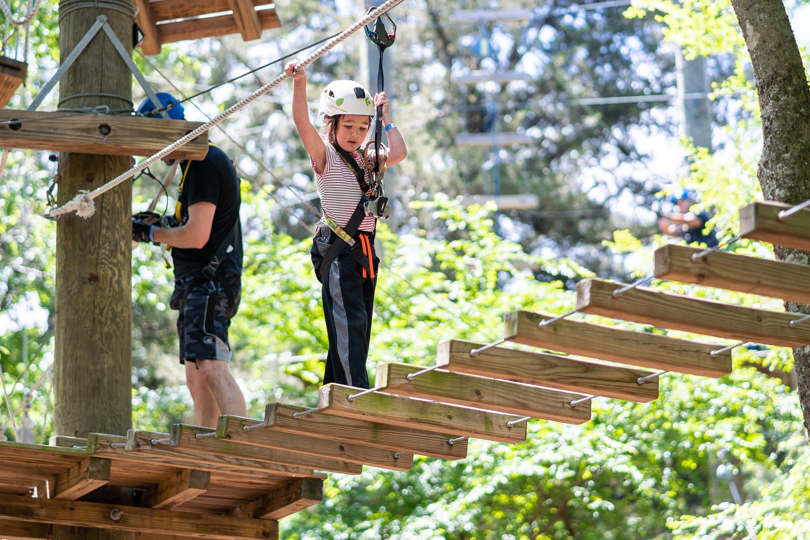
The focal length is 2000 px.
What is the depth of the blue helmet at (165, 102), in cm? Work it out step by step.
Edges: (136, 110), (184, 114)
True size ≈ 23.5 cm
Apparent size = √((184 - 136)² + (114 - 110)²) = 48 px
Distance = focal length · true size / apparent size = 2000 · 23.5 / 48 = 979.2 cm
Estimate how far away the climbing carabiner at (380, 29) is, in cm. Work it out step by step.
Edges: (377, 18), (393, 42)
True size ≈ 12.2 cm
Apparent size = √((393 - 377)² + (42 - 18)²) = 29 px
Distance = focal length · true size / apparent size = 2000 · 12.2 / 29 = 841.4 cm
